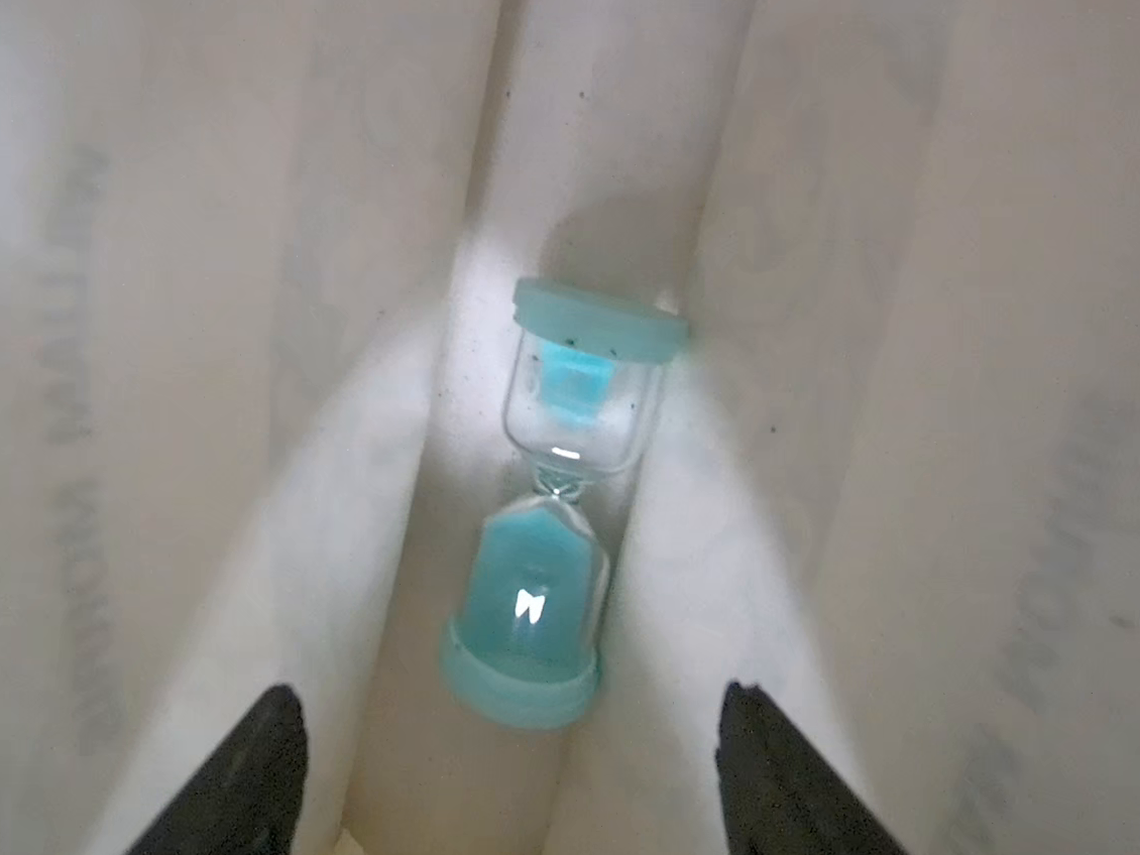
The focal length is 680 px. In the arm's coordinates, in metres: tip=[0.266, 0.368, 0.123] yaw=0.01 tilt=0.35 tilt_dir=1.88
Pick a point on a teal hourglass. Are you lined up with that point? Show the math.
Teal hourglass: at (561, 497)
Spot straight below the gripper: (578, 477)
Offset right in the image ≈ -0.005 m
Offset up in the image ≈ -0.006 m
Image right, in the arm's axes = (cos(yaw), sin(yaw)) = (cos(0.01), sin(0.01)) = (1.000, 0.010)
Image up, in the arm's axes = (-sin(yaw), cos(yaw)) = (-0.010, 1.000)
Move = offset right × image right + offset up × image up = -0.005 × (1.000, 0.010) + (-0.006) × (-0.010, 1.000) = (-0.005, -0.006) m
Target = tip + move = (0.266, 0.368) + (-0.005, -0.006) = (0.261, 0.362) m
Length of the move = √((-0.005)² + (-0.006)²) = 0.008 m
Lined up (within 0.02 m)? 0.008 < 0.02, so yes
